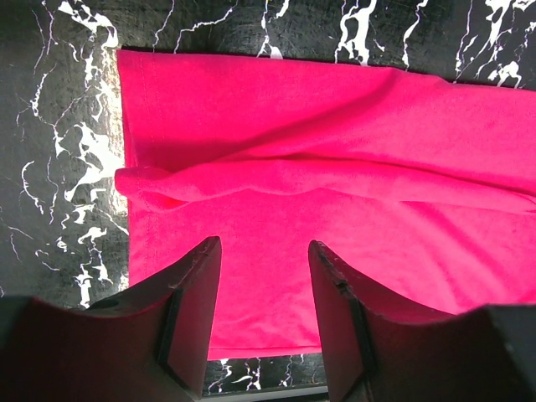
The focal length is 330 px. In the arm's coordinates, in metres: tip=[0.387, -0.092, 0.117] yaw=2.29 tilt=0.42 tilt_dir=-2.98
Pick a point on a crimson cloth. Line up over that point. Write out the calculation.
Crimson cloth: pixel (403, 169)
Where the gripper would land: (238, 175)
Error right in the picture: about 0.134 m
Error up in the picture: about -0.011 m
Picture right, in the arm's axes = (cos(yaw), sin(yaw)) = (cos(2.29), sin(2.29)) = (-0.659, 0.752)
Picture up, in the arm's axes = (-sin(yaw), cos(yaw)) = (-0.752, -0.659)
Move = error right * picture right + error up * picture up = 0.134 * (-0.659, 0.752) + (-0.011) * (-0.752, -0.659) = (-0.080, 0.108) m
Goal = tip + move = (0.387, -0.092) + (-0.080, 0.108) = (0.307, 0.016) m
Distance to move = sqrt((-0.080)^2 + 0.108^2) = 0.134 m
Lined up before the move (within 0.02 m)? 0.134 >= 0.02, so no
